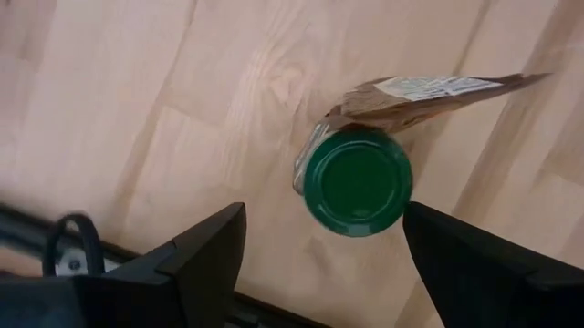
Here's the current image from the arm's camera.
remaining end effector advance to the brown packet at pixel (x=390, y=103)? 2cm
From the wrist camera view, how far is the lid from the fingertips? 2cm
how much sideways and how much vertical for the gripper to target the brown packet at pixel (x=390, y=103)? right: 3cm, up: 4cm
